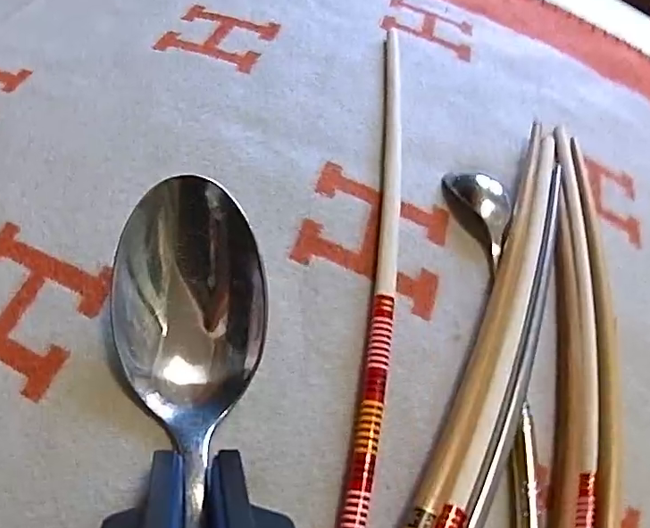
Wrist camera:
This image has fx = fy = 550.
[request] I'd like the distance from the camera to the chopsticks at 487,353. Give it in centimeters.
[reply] 14.9 cm
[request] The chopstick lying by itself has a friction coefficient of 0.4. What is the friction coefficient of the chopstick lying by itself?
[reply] Its friction coefficient is 0.4.
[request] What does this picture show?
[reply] A metal spoon is held in a blue gripper over a grey cloth with orange H shapes, with one chopstick lying apart and a bunch of chopsticks and a smaller spoon to the right.
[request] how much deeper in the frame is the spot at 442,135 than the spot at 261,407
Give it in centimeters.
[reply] 7.5 cm
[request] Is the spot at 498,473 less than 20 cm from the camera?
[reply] yep
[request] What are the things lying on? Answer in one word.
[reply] Cloth
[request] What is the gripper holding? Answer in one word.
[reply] Spoon
